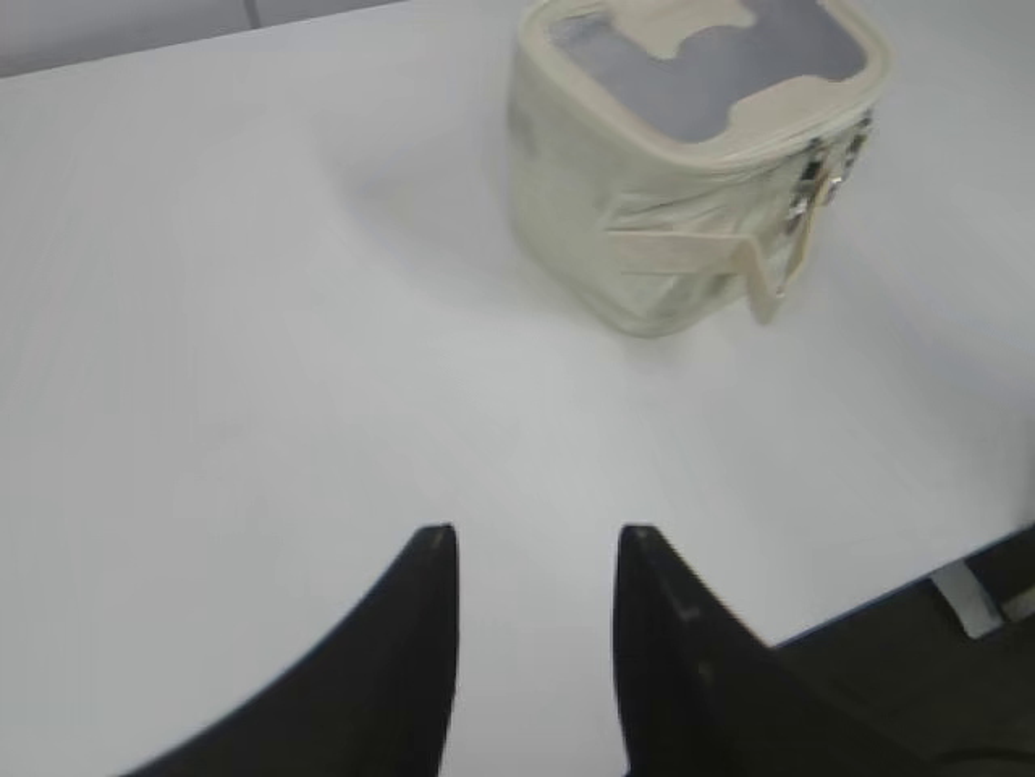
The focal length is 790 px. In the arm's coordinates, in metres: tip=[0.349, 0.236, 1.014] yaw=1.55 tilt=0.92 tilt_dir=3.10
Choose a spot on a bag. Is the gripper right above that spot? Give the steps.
Bag: pixel (688, 130)
Spot straight below the gripper: (513, 765)
Offset right in the image ≈ 0.077 m
Offset up in the image ≈ 0.250 m
Image right, in the arm's axes = (cos(yaw), sin(yaw)) = (cos(1.55), sin(1.55)) = (0.021, 1.000)
Image up, in the arm's axes = (-sin(yaw), cos(yaw)) = (-1.000, 0.021)
Move = offset right × image right + offset up × image up = 0.077 × (0.021, 1.000) + 0.250 × (-1.000, 0.021) = (-0.248, 0.082) m
Goal = tip + move = (0.349, 0.236) + (-0.248, 0.082) = (0.101, 0.318) m
Length of the move = √((-0.248)² + 0.082²) = 0.261 m
Lined up (within 0.02 m)? 0.261 ≥ 0.02, so no
